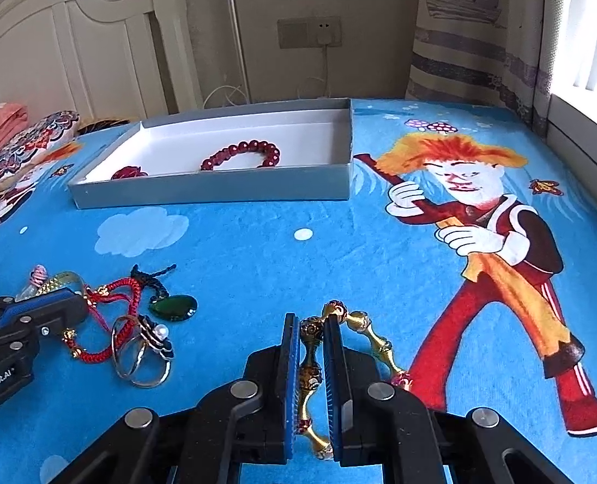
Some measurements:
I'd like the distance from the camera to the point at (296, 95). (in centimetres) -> In camera coordinates, the point at (296, 95) has a depth of 93.8 cm.
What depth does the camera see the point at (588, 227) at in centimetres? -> The z-distance from the camera to the point at (588, 227) is 21.1 cm.
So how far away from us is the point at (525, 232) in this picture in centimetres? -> The distance from the camera to the point at (525, 232) is 21.6 cm.
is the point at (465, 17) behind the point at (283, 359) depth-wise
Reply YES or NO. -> YES.
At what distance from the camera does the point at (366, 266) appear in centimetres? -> Along the camera's viewing axis, the point at (366, 266) is 21.1 cm out.
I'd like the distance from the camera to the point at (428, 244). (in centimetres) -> From the lens, the point at (428, 244) is about 21.9 cm away.
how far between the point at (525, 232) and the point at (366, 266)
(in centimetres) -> Taking depth into account, the point at (525, 232) and the point at (366, 266) are 13.3 cm apart.
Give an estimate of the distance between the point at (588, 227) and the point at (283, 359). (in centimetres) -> Between the point at (588, 227) and the point at (283, 359), the distance is 28.7 cm.
